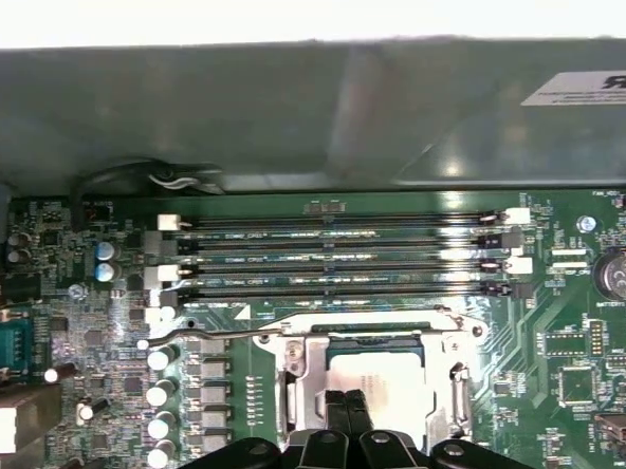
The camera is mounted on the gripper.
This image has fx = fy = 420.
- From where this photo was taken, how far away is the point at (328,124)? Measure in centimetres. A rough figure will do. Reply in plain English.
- The point at (328,124) sits 11cm from the camera.
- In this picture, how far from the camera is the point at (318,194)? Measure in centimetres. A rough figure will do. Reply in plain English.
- From the look of it, the point at (318,194) is 19cm from the camera.
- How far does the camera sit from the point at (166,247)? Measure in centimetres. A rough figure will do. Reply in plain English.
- The point at (166,247) appears at a camera distance of 16cm.
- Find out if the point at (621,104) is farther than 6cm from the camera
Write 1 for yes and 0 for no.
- 1
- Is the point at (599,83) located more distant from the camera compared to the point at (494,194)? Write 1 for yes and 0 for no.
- 0
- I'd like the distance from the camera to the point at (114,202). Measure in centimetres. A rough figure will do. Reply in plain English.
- The estimated depth of the point at (114,202) from the camera is 19cm.
